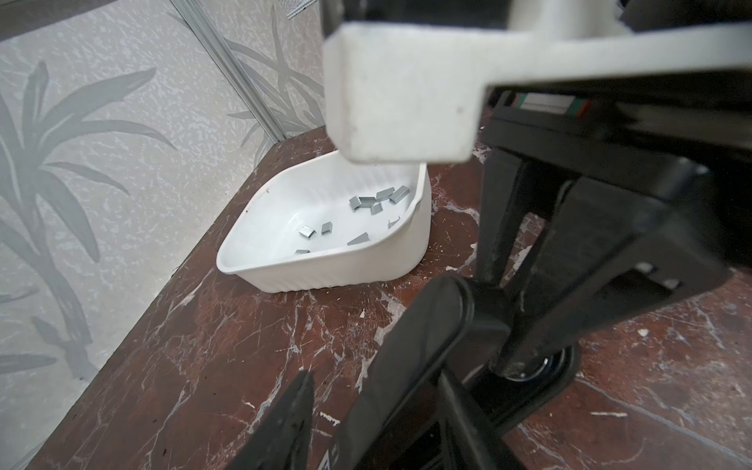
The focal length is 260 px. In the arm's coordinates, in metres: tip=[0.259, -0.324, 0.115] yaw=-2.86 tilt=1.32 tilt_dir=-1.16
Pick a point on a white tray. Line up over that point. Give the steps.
White tray: pixel (325, 276)
Where the gripper would land: (388, 399)
Error right in the picture ≈ -0.082 m
Error up in the picture ≈ 0.126 m
Picture right, in the arm's axes = (cos(yaw), sin(yaw)) = (cos(-2.86), sin(-2.86)) = (-0.961, -0.278)
Picture up, in the arm's axes = (-sin(yaw), cos(yaw)) = (0.278, -0.961)
Move = error right * picture right + error up * picture up = -0.082 * (-0.961, -0.278) + 0.126 * (0.278, -0.961) = (0.114, -0.098) m
Target = tip + move = (0.259, -0.324) + (0.114, -0.098) = (0.373, -0.422) m
Length of the move = sqrt(0.114^2 + (-0.098)^2) = 0.150 m
Lined up already (within 0.02 m)? 0.150 >= 0.02, so no
